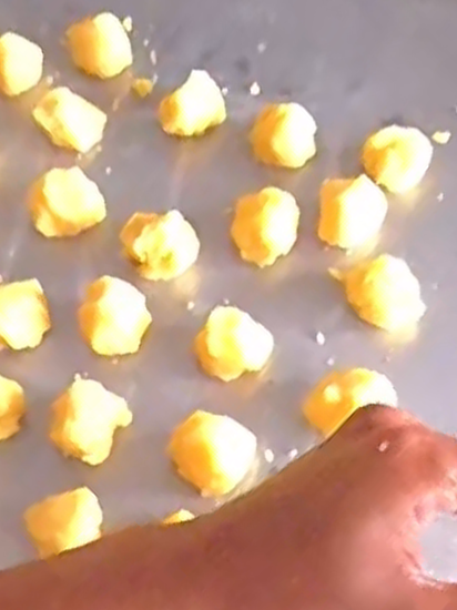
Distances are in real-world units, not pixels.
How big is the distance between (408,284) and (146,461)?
14.8 cm

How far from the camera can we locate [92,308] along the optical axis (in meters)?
0.402

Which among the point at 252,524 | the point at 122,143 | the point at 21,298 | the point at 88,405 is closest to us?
the point at 252,524

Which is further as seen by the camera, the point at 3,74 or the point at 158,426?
the point at 3,74

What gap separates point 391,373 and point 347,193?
0.305 ft

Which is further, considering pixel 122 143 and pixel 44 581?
pixel 122 143

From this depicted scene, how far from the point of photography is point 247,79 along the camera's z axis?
0.519 m

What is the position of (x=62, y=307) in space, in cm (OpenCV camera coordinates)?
(-8.3, 0.2, 44.0)

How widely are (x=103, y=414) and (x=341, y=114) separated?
0.228 meters

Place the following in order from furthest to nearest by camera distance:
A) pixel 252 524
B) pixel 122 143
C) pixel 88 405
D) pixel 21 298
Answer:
pixel 122 143 > pixel 21 298 > pixel 88 405 > pixel 252 524

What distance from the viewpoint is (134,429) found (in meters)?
0.397

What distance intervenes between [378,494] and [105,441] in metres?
0.160

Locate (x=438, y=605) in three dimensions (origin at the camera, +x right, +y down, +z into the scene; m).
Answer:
(0.062, 0.088, 0.252)

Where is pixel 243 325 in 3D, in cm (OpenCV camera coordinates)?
(0.7, 1.0, 39.8)

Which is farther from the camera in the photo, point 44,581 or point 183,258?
point 183,258

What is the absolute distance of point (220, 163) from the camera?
485 mm

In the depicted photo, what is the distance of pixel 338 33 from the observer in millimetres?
529

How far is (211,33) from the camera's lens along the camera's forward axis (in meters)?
0.529

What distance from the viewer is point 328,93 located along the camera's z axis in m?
0.511

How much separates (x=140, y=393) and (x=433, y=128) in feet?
0.730

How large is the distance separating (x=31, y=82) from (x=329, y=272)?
8.19 inches

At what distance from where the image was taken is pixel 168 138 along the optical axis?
49.1 centimetres

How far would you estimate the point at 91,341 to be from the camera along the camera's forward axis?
403 millimetres
